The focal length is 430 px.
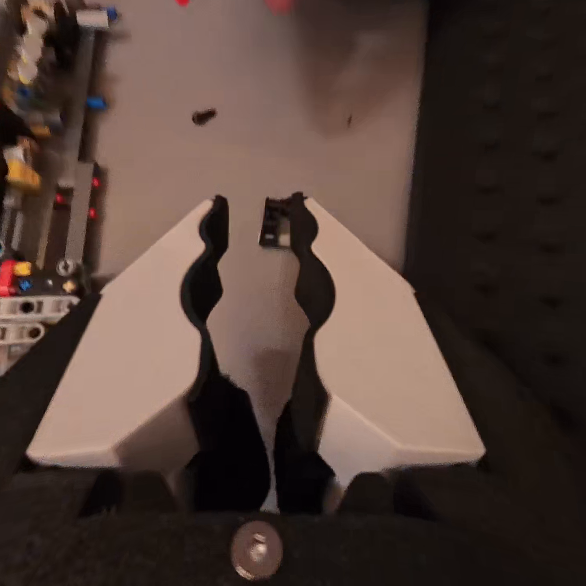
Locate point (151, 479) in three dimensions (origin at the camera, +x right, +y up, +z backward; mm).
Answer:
(-20, -26, -61)

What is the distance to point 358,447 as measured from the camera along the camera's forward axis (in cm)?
7.1

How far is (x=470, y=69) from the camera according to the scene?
19.7 cm

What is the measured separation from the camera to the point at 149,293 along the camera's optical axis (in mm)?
93

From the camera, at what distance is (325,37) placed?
224mm

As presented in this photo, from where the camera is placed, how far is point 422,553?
54mm

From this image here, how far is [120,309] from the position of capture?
0.089 metres

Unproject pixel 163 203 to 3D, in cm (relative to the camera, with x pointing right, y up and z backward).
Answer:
(-6.2, 4.3, -19.4)

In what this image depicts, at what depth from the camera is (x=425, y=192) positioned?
0.185 metres

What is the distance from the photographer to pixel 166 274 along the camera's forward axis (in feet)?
0.323

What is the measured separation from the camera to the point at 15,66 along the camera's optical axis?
0.610ft

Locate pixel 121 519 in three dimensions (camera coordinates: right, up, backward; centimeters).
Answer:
(-2.1, -2.7, -5.4)
